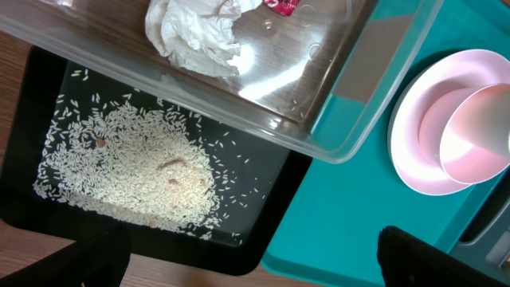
Q1. Is the teal tray at pixel (355, 199) within a radius of 10 centimetres around the gripper fingertips?
A1. No

Q2. If the hand keeps moving straight where it points, how far until the fingertips are level with the plate at pixel (472, 68)?
A2. About 25 centimetres

Q3. What's the distance from the claw tips to the black rectangular tray at pixel (36, 214)?
A3. About 30 centimetres

Q4. Looking at the image, does the plate at pixel (472, 68) sit to the right of the end effector?
A4. Yes

